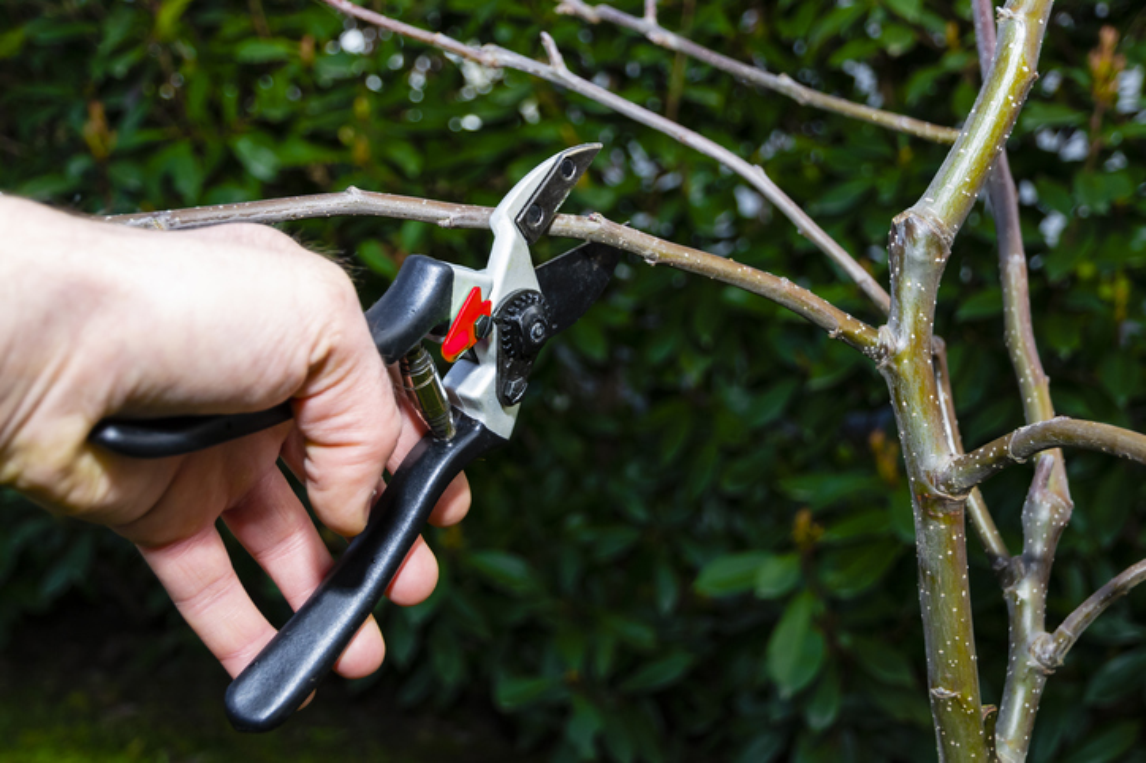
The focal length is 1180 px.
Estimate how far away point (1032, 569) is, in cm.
37.9
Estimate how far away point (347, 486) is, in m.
0.340
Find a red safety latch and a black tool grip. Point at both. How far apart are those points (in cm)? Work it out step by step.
Red safety latch: at (467, 326), depth ≈ 36.7 cm
Black tool grip: at (387, 334), depth ≈ 33.7 cm
Gap in the image plane ≈ 2.1 cm
Depth gap = 36.7 - 33.7 = 3.0 cm
Distance = √(gap in the image plane² + depth gap²) = √(2.1² + 3.0²) = 3.7 cm
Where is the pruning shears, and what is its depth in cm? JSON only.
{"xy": [447, 406], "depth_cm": 37.2}
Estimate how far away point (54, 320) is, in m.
0.288
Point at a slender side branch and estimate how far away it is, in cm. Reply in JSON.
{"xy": [561, 225], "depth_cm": 37.5}
